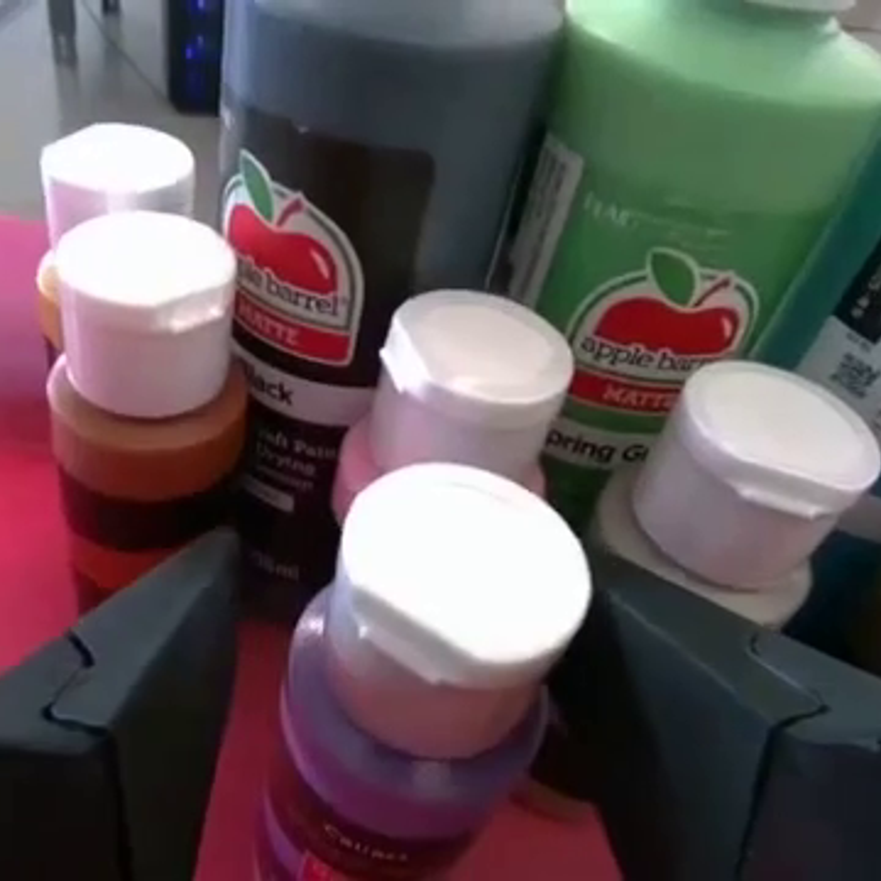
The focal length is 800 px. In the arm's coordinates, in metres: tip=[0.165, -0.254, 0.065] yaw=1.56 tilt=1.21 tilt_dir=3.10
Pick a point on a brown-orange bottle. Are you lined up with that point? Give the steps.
Brown-orange bottle: pixel (145, 390)
Going straight down, the gripper lands at: (405, 567)
Offset right in the image ≈ -0.039 m
Offset up in the image ≈ 0.025 m
Image right, in the arm's axes = (cos(yaw), sin(yaw)) = (cos(1.56), sin(1.56)) = (0.011, 1.000)
Image up, in the arm's axes = (-sin(yaw), cos(yaw)) = (-1.000, 0.011)
Move = offset right × image right + offset up × image up = -0.039 × (0.011, 1.000) + 0.025 × (-1.000, 0.011) = (-0.025, -0.039) m
Target = tip + move = (0.165, -0.254) + (-0.025, -0.039) = (0.140, -0.293) m
Length of the move = √((-0.025)² + (-0.039)²) = 0.046 m
Lined up (within 0.02 m)? 0.046 ≥ 0.02, so no
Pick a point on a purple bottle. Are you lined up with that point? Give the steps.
Purple bottle: pixel (422, 674)
Going straight down, the gripper lands at: (405, 567)
Offset right in the image ≈ -0.003 m
Offset up in the image ≈ -0.028 m
Image right, in the arm's axes = (cos(yaw), sin(yaw)) = (cos(1.56), sin(1.56)) = (0.011, 1.000)
Image up, in the arm's axes = (-sin(yaw), cos(yaw)) = (-1.000, 0.011)
Move = offset right × image right + offset up × image up = -0.003 × (0.011, 1.000) + (-0.028) × (-1.000, 0.011) = (0.028, -0.003) m
Target = tip + move = (0.165, -0.254) + (0.028, -0.003) = (0.193, -0.257) m
Length of the move = √(0.028² + (-0.003)²) = 0.028 m
Lined up (within 0.02 m)? 0.028 ≥ 0.02, so no
